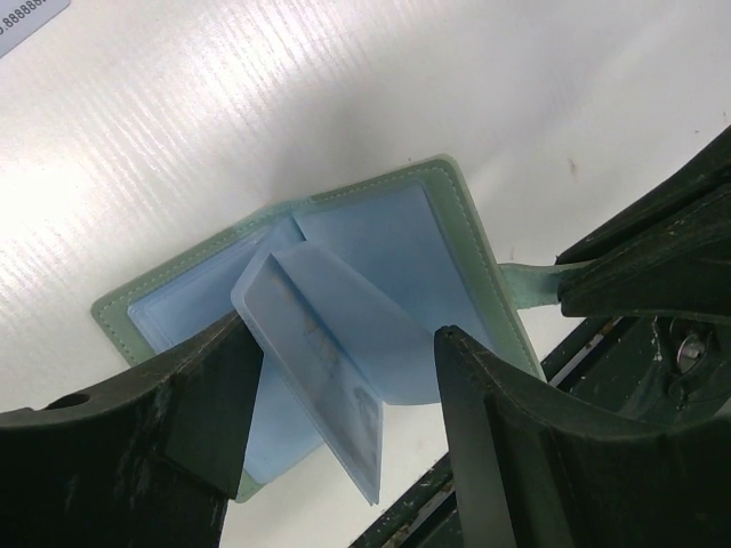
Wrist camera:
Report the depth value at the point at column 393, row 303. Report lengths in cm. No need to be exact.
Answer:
15 cm.
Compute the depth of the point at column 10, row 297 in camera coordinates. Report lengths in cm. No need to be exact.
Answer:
15 cm.
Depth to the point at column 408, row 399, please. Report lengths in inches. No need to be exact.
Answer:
7 in.
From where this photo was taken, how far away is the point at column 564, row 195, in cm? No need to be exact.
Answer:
25 cm.
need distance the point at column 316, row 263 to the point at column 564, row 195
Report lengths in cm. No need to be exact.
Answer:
16 cm.
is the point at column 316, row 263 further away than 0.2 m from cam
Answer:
No.
